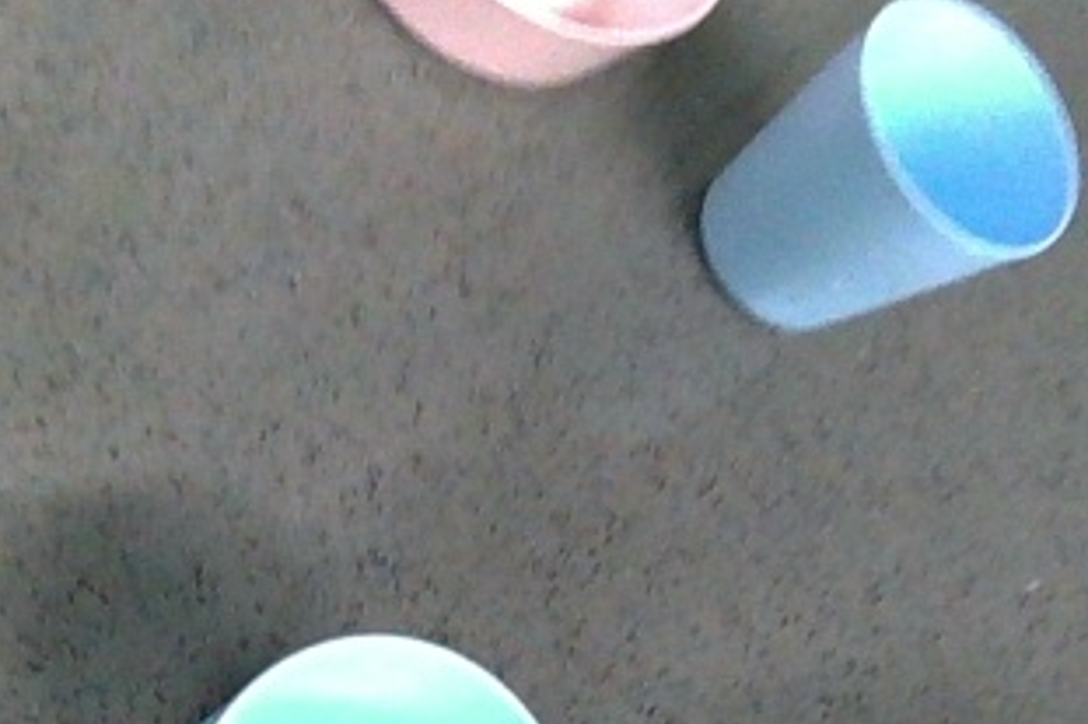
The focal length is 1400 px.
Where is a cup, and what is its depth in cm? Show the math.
Location: (799, 225)
Edges: (801, 95), (977, 270)
Size in pixels = √((977 - 801)² + (270 - 95)²) = 248 px
True size ≈ 6.6 cm
Distance = focal length · true size / size in pixels = 1400 · 6.6 / 248 = 37.3 cm
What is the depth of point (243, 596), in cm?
32.7
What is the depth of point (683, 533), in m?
0.39
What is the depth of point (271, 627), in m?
0.33
